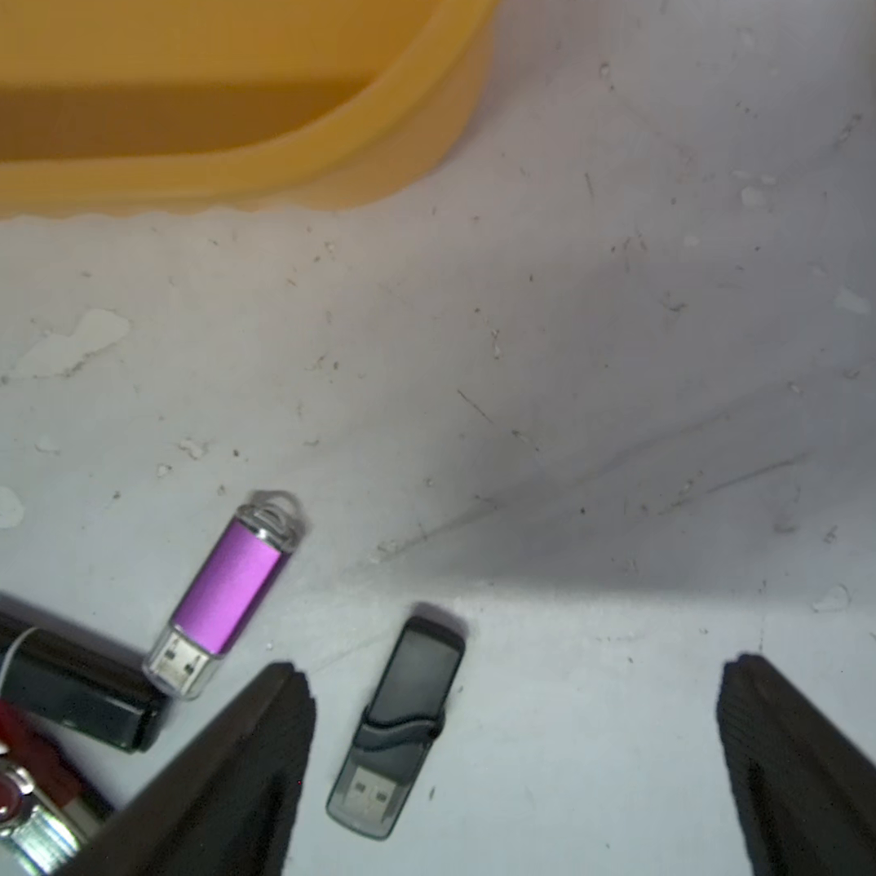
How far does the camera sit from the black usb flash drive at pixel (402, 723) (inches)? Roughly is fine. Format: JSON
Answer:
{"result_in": 6}
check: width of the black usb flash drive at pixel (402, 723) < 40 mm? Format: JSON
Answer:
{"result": true}
